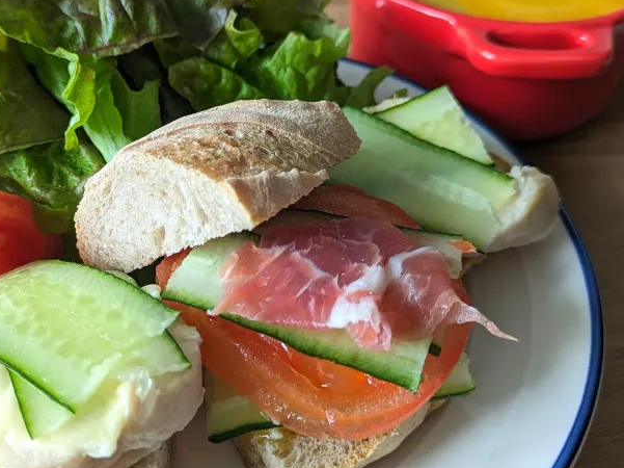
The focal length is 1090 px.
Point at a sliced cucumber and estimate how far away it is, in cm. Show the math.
Position in the image: (305, 341)
Edges: (179, 266), (419, 379)
Apparent size = √((419 − 179)² + (379 − 266)²) = 265 px
Physical size ≈ 6.8 cm
Depth = focal length × physical size / apparent size = 1090 × 6.8 / 265 = 28.0 cm
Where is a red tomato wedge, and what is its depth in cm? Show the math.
Position in the image: (308, 377)
Edges: (159, 286), (427, 401)
Apparent size = √((427 − 159)² + (401 − 286)²) = 292 px
Physical size ≈ 7.7 cm
Depth = focal length × physical size / apparent size = 1090 × 7.7 / 292 = 28.7 cm
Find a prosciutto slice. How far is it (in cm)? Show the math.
Position in the image: (346, 282)
Edges: (223, 267), (512, 338)
Apparent size = √((512 − 223)² + (338 − 267)²) = 298 px
Physical size ≈ 7.7 cm
Depth = focal length × physical size / apparent size = 1090 × 7.7 / 298 = 28.2 cm
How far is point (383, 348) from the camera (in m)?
0.274
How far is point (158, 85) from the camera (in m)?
0.368
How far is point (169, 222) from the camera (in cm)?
29.3
